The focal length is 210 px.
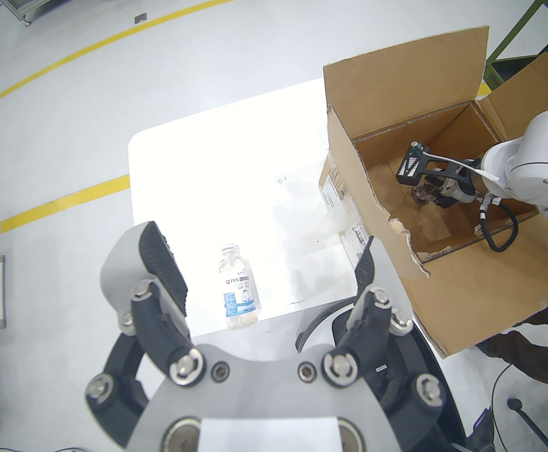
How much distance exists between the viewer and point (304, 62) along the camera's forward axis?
62.0 centimetres

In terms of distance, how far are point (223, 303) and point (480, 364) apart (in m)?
0.90

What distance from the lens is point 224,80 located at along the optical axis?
630 millimetres

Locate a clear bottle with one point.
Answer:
(239, 291)

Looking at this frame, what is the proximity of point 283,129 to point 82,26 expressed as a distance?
109.9 cm

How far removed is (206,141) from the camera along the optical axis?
51.0cm

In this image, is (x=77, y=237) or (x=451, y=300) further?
(x=77, y=237)

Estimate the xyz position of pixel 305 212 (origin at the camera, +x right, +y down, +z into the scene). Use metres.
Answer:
(0.090, -0.036, 0.462)

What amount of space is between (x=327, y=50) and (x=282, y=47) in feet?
0.47

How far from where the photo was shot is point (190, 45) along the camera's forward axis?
67.4 cm

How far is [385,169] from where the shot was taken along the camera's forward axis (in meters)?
0.49

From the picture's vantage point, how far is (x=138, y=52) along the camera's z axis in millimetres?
691

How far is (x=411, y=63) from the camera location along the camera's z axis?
274mm

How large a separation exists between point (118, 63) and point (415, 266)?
105.8cm

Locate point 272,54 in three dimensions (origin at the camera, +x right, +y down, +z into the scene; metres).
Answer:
(0.022, -0.565, 0.636)

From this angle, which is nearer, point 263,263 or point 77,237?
point 263,263

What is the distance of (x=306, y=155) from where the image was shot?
19.02 inches

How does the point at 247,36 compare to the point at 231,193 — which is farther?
the point at 247,36
